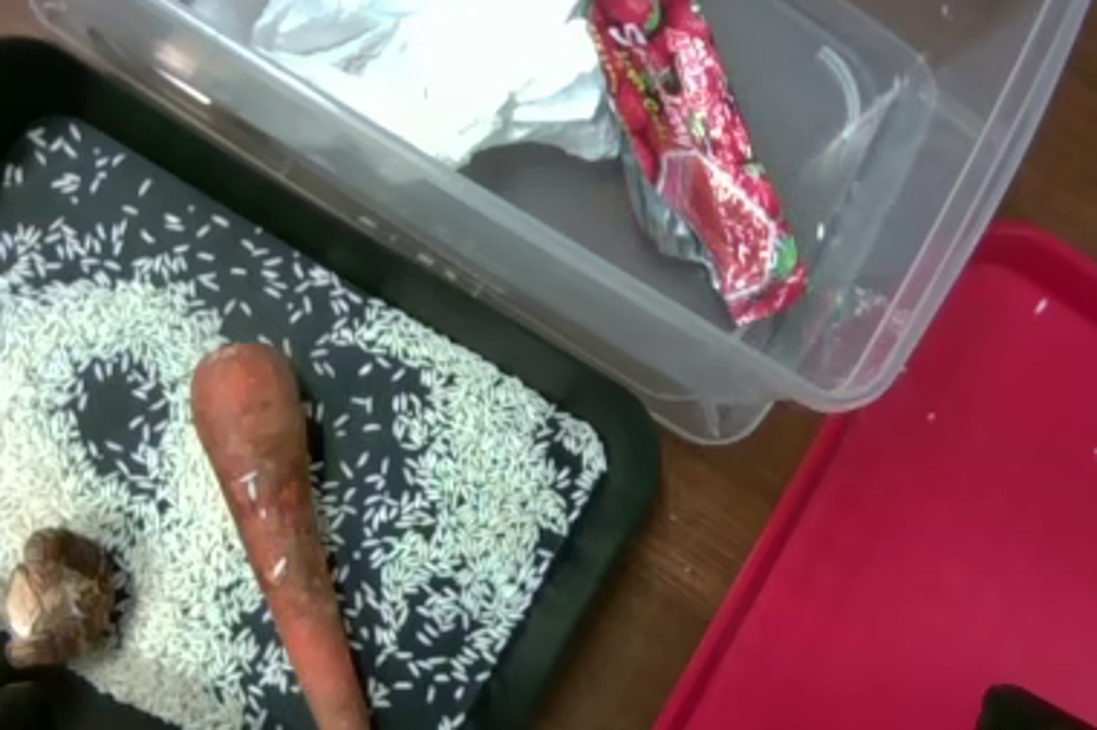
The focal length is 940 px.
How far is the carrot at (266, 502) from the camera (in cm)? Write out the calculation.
True size ≈ 13.1 cm
Endpoints: (232, 344), (314, 722)
Size in pixels = sqrt((314 - 232)^2 + (722 - 344)^2) = 387 px
Depth = focal length * true size / size in pixels = 940 * 13.1 / 387 = 31.8 cm
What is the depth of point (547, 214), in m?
0.358
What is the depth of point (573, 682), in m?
0.346
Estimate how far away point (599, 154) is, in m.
0.351
